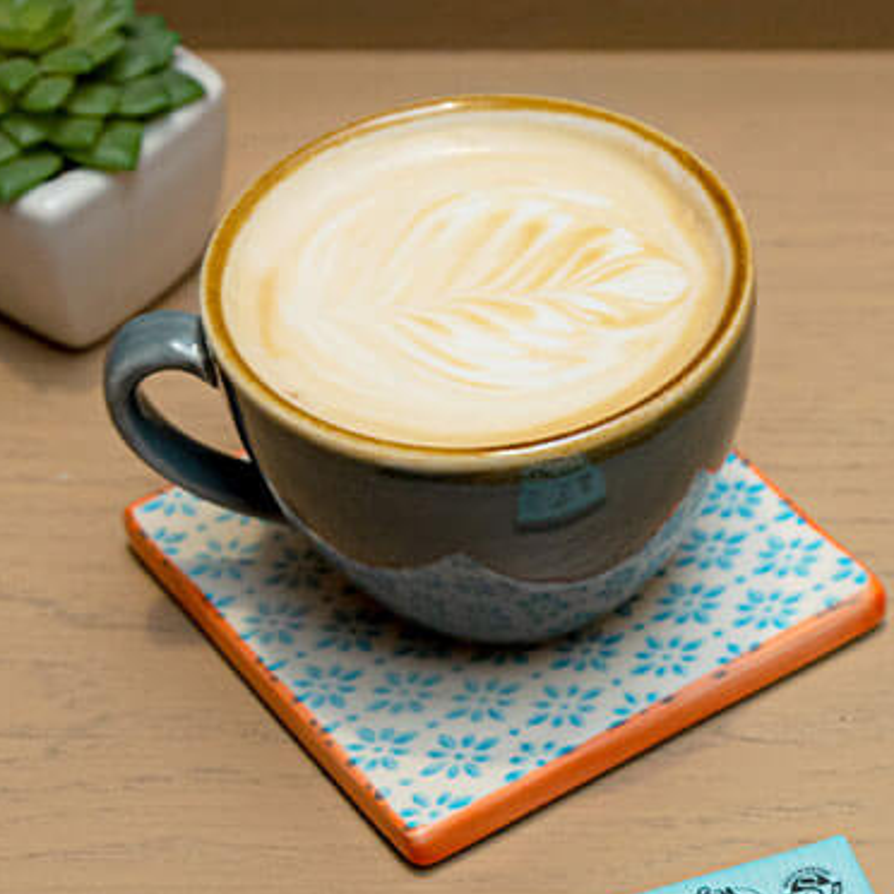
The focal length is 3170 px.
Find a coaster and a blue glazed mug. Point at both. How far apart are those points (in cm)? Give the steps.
Coaster: pixel (510, 698), depth ≈ 57.0 cm
Blue glazed mug: pixel (457, 498), depth ≈ 52.6 cm
Difference across the image ≈ 3.3 cm
Depth difference = 57.0 - 52.6 = 4.4 cm
Distance = sqrt(difference across the image^2 + depth difference^2) = sqrt(3.3^2 + 4.4^2) = 5.5 cm
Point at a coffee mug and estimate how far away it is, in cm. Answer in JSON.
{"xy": [467, 356], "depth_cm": 54.2}
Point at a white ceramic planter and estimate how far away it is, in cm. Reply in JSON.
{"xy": [75, 222], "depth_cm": 60.6}
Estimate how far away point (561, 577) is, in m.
0.55
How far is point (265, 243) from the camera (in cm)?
55.7
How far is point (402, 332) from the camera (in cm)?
54.6
